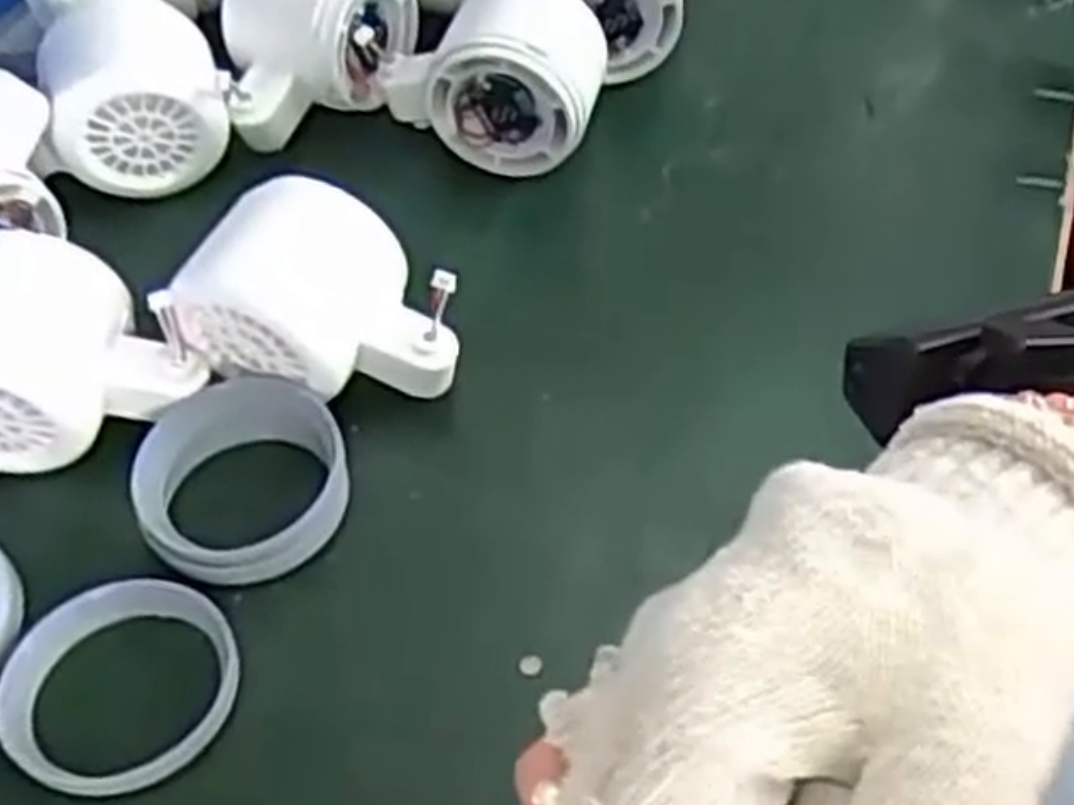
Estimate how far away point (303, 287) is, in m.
0.376
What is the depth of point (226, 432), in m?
0.371
